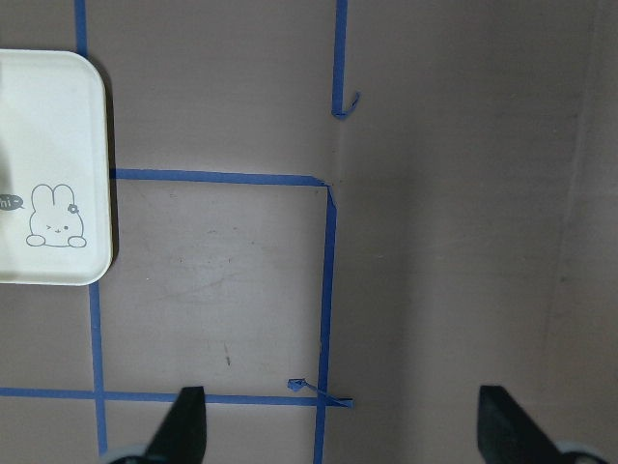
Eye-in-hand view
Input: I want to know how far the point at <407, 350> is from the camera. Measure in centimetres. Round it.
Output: 48 centimetres
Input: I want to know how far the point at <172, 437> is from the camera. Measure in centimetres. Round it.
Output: 11 centimetres
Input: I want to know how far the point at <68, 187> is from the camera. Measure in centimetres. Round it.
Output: 44 centimetres
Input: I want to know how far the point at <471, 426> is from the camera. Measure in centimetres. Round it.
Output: 50 centimetres
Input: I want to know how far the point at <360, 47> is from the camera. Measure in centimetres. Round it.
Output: 42 centimetres
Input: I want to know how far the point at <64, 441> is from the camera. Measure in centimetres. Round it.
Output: 50 centimetres
